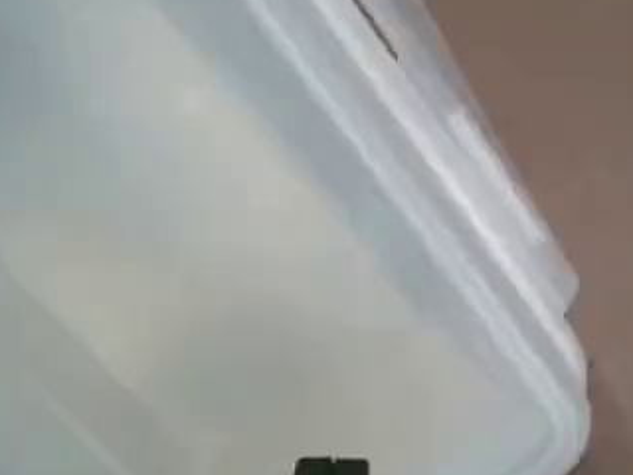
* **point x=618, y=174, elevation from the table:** 0.0 centimeters
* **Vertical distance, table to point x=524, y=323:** 10.9 centimeters
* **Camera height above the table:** 27.7 centimeters
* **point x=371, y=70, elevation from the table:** 11.3 centimeters
